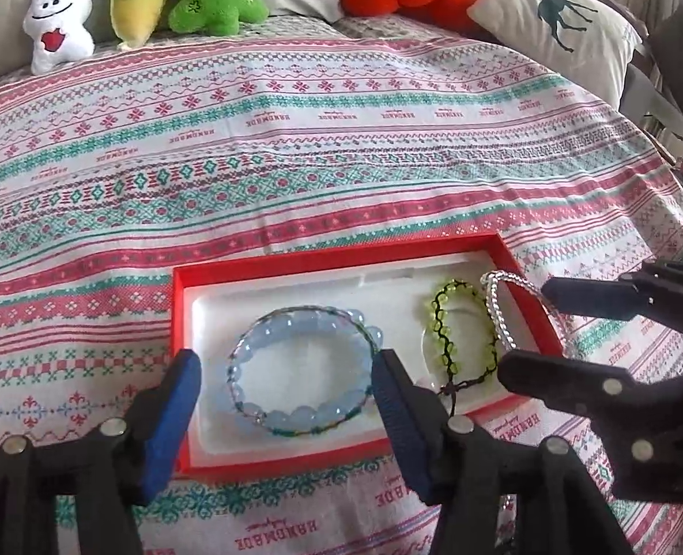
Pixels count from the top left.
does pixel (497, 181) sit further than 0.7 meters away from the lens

Nope.

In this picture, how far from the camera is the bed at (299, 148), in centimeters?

29

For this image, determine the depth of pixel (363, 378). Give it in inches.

6

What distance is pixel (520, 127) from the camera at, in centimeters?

39

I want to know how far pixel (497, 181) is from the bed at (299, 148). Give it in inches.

8

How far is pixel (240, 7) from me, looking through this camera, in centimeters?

43

